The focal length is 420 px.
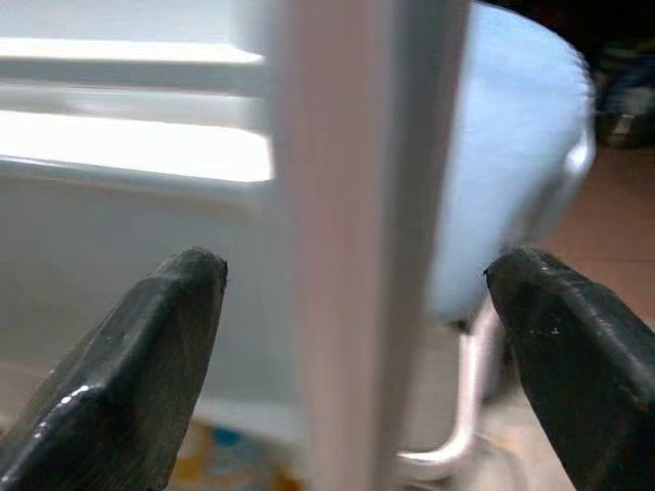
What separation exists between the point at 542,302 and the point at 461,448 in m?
0.497

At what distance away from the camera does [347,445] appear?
229mm

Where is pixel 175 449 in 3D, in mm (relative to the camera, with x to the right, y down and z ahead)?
(-28, 39, 77)

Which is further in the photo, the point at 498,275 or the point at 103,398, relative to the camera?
the point at 498,275

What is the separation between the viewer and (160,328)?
0.067 m

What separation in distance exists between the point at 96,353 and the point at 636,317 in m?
0.086

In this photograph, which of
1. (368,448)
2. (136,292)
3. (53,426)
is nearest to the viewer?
(53,426)

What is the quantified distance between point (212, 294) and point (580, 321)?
7.1 cm

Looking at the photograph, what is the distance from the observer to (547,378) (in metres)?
0.079

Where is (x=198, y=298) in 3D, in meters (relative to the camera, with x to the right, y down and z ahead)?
(-0.026, 0.011, 0.081)

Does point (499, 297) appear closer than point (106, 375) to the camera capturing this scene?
No

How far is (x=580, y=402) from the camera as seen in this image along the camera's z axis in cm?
6.9

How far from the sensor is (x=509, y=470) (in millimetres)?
853

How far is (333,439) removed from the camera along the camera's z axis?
0.226 meters

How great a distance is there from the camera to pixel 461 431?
20.23 inches

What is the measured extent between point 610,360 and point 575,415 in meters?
0.015

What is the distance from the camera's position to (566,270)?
8.1 centimetres

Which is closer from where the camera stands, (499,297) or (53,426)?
(53,426)

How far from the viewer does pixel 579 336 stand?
69 millimetres

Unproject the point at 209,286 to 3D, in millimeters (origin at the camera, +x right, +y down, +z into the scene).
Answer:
(-25, 10, 88)

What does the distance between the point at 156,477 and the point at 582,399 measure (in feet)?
0.238

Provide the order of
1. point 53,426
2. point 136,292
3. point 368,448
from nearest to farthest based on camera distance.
point 53,426 < point 136,292 < point 368,448

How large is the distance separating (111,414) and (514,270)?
0.266ft
